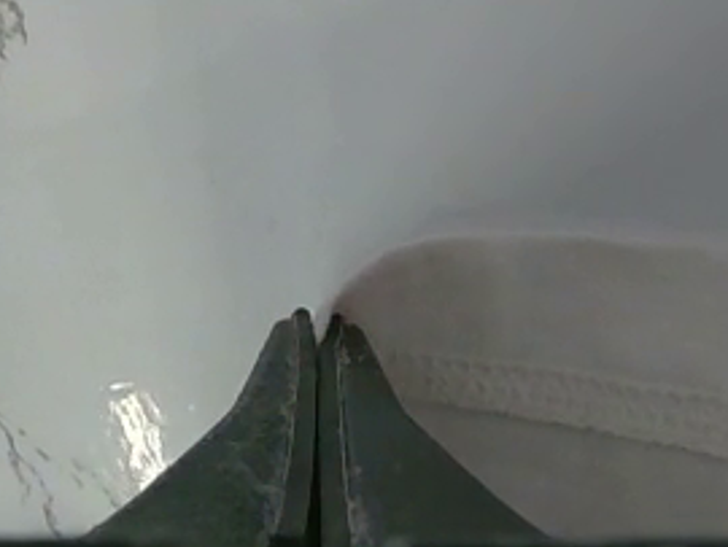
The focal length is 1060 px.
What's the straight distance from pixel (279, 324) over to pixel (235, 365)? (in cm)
2.6cm

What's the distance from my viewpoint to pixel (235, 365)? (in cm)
16.8cm

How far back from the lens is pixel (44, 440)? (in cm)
18.7cm

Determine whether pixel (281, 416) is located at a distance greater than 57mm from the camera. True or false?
true

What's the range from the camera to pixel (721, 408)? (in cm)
14.1cm

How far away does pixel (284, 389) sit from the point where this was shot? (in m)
0.118m

